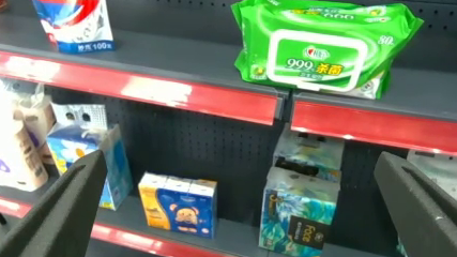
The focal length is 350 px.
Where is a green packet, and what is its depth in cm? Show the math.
Pixel: (322, 45)
Edge pixels: (243, 37), (397, 52)
Span in pixels = sqrt((397 - 243)^2 + (52 - 37)^2) = 155 px
Actual span: about 18.6 cm
Distance = focal length * actual span / span in pixels = 350 * 18.6 / 155 = 42.0 cm
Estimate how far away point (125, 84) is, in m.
0.523
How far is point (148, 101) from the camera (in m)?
0.522
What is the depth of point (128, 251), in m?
1.138
